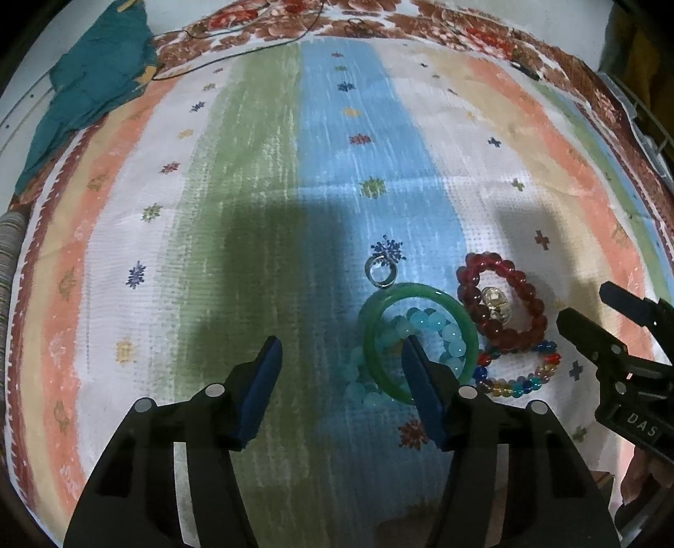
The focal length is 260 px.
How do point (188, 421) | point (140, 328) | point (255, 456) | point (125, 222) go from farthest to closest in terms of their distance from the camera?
point (125, 222)
point (140, 328)
point (255, 456)
point (188, 421)

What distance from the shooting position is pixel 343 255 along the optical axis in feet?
0.560

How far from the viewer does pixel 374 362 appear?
143 mm

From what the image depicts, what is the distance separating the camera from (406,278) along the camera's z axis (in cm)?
16.5

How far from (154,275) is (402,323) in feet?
0.587

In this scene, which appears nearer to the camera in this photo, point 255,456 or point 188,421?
point 188,421

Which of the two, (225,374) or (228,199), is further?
(228,199)

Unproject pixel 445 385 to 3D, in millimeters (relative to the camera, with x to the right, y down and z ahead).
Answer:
(36, 37, 80)

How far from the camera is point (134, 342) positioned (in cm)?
13.6

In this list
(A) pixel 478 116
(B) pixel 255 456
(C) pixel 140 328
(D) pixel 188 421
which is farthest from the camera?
(A) pixel 478 116

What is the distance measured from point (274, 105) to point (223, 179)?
119 millimetres

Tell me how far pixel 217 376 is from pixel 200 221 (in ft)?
0.380

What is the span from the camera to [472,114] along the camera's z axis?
240 mm

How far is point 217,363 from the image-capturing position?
0.451 ft

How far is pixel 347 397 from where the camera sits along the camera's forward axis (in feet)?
0.448

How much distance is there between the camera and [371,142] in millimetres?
211

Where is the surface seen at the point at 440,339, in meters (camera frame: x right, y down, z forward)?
(0.062, 0.038, 0.150)

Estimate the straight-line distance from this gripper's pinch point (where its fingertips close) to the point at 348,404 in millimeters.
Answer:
37

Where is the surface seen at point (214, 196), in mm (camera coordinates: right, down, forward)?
(-104, -67, 186)

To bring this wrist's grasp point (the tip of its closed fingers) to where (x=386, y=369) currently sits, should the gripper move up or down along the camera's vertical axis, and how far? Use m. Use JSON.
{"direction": "down", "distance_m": 0.019}

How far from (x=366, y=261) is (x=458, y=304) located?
68 millimetres

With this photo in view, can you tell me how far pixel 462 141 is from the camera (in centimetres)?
21.6

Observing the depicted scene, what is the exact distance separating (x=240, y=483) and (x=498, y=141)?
37.9 cm

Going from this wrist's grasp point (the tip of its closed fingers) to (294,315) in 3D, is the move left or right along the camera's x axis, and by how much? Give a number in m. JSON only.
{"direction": "left", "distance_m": 0.028}

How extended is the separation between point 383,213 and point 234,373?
0.146 metres

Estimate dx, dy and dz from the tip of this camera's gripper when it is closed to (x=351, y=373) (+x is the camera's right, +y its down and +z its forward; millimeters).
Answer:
(6, 20, 12)

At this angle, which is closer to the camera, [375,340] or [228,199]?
[375,340]
